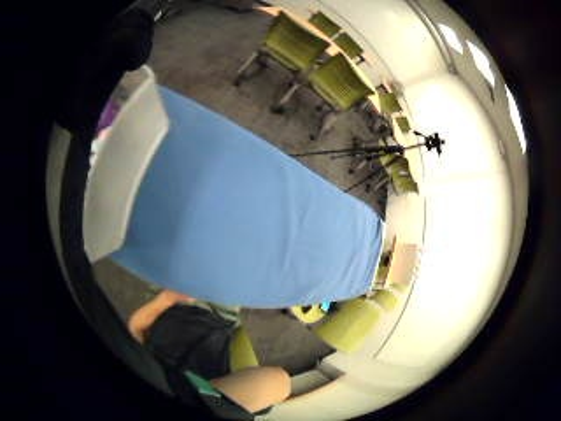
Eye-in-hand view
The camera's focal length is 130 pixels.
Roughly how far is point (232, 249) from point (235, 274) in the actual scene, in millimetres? 69
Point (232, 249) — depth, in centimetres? 30.4
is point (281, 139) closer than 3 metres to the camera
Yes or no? yes
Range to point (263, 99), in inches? 45.0
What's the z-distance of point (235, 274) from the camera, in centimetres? 30.4
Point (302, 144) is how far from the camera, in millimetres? 1372
